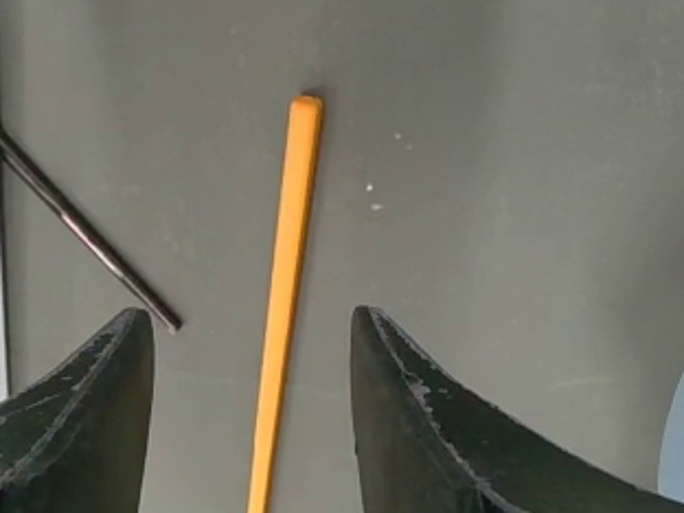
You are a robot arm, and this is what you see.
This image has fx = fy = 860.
am i right that the surface at column 14, row 354 is further from camera than the surface at column 582, row 275
(yes/no)
Answer:
Yes.
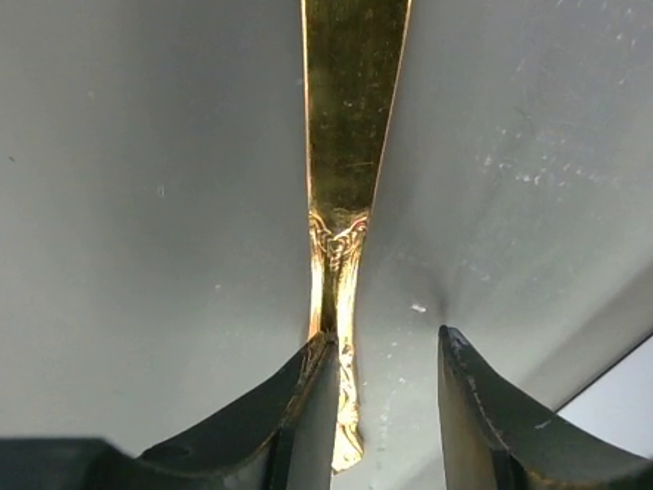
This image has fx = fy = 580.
am i right that the surface at column 27, row 129 is further from camera than the surface at column 204, row 368
(yes/no)
Answer:
No.
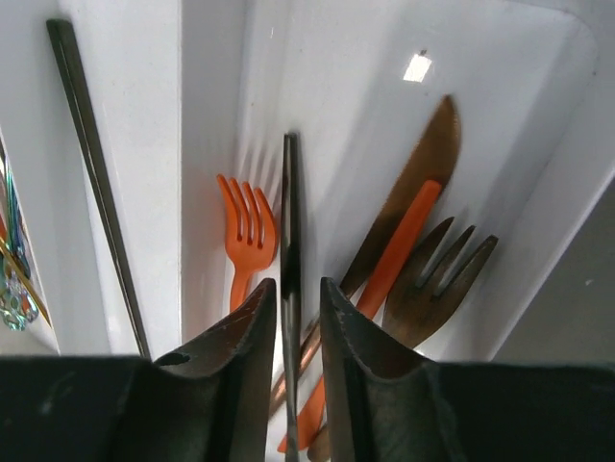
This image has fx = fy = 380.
am i right that the surface at column 282, row 380 is further from camera than the surface at column 323, row 329
(yes/no)
Answer:
Yes.
